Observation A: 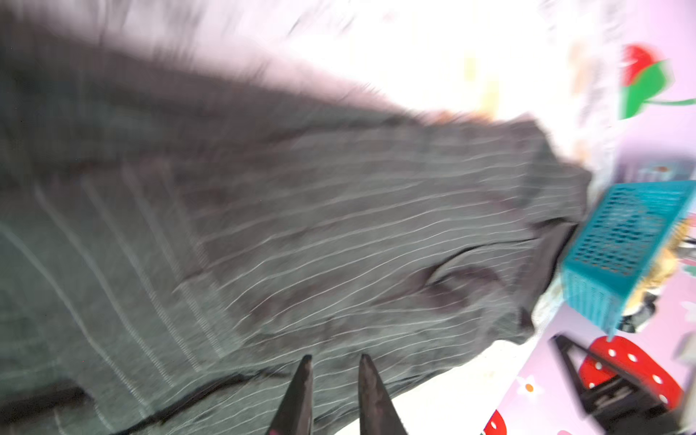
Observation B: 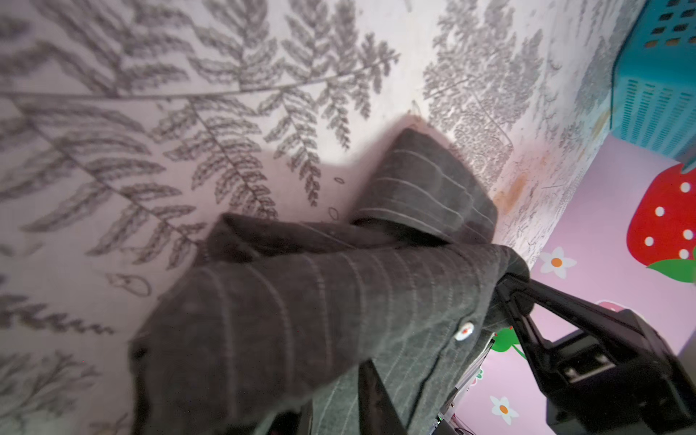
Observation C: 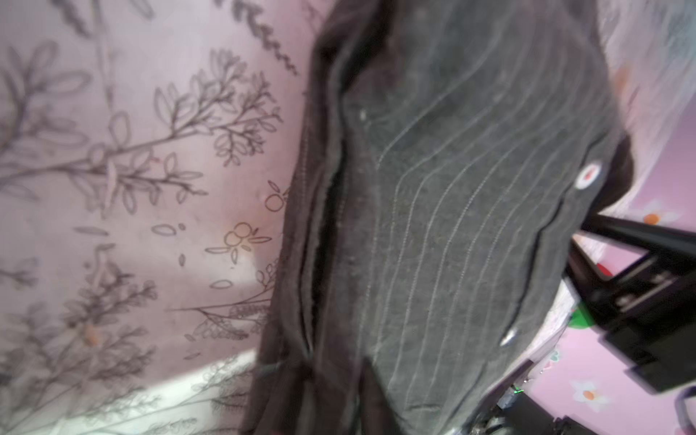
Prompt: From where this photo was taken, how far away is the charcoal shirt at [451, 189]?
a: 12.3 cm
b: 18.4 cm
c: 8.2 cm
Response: c

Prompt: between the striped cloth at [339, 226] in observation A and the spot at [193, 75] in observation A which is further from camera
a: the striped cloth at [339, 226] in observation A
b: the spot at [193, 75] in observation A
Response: a

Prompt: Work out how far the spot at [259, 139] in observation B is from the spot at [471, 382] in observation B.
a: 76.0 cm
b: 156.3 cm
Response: a

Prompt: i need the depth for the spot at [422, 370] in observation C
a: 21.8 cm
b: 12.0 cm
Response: b

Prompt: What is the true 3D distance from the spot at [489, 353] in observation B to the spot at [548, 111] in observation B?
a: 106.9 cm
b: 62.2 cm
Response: b

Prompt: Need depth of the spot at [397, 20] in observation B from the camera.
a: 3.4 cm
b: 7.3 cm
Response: b

